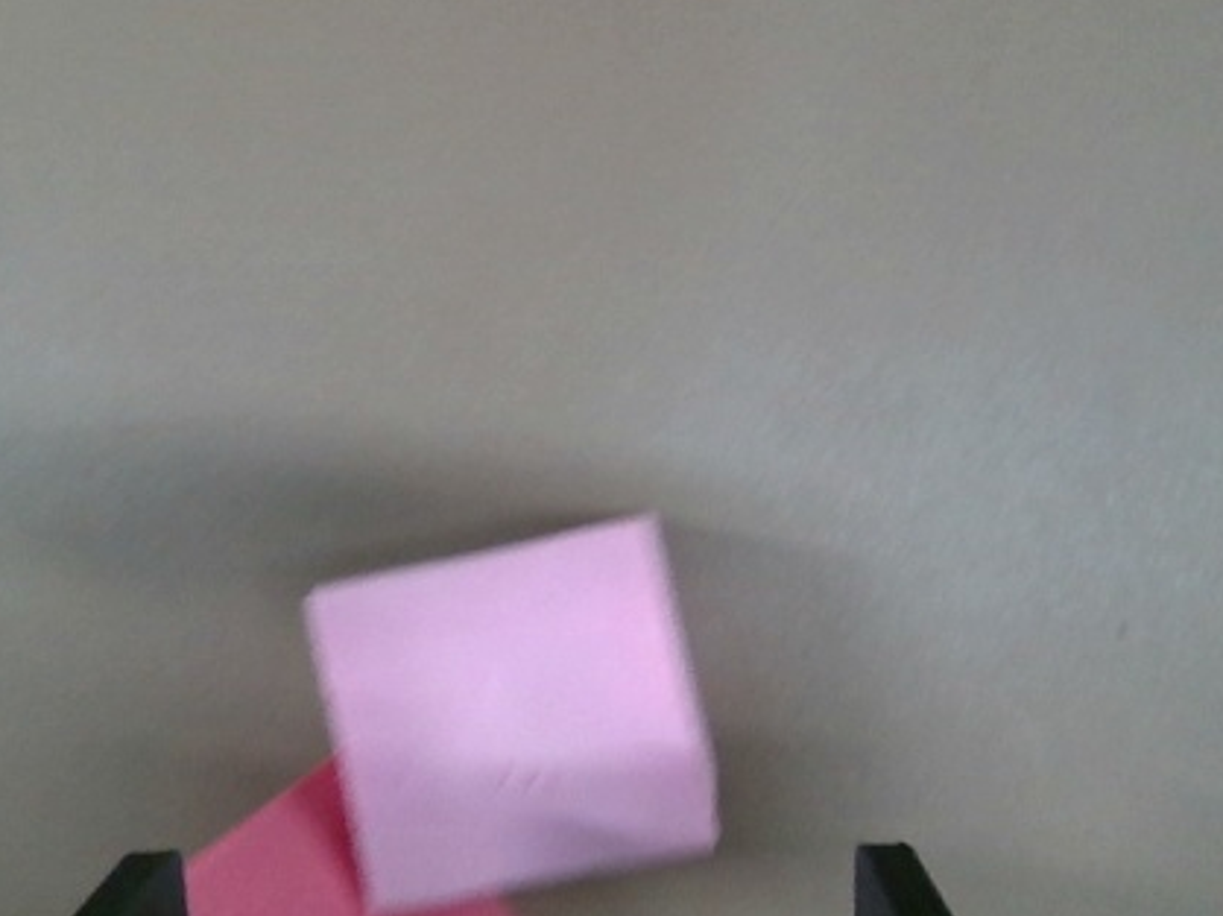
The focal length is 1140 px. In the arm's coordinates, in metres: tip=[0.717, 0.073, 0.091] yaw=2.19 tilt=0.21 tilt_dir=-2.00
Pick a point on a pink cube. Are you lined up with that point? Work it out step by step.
Pink cube: at (510, 689)
Going straight down, the gripper lands at: (561, 798)
Gap right in the image ~ -0.009 m
Gap up in the image ~ 0.020 m
Image right, in the arm's axes = (cos(yaw), sin(yaw)) = (cos(2.19), sin(2.19)) = (-0.580, 0.814)
Image up, in the arm's axes = (-sin(yaw), cos(yaw)) = (-0.814, -0.580)
Move = gap right * image right + gap up * image up = -0.009 * (-0.580, 0.814) + 0.020 * (-0.814, -0.580) = (-0.011, -0.019) m
Goal = tip + move = (0.717, 0.073) + (-0.011, -0.019) = (0.706, 0.054) m
Distance to move = sqrt((-0.011)**2 + (-0.019)**2) = 0.022 m
Lined up (within 0.02 m)? 0.022 >= 0.02, so no
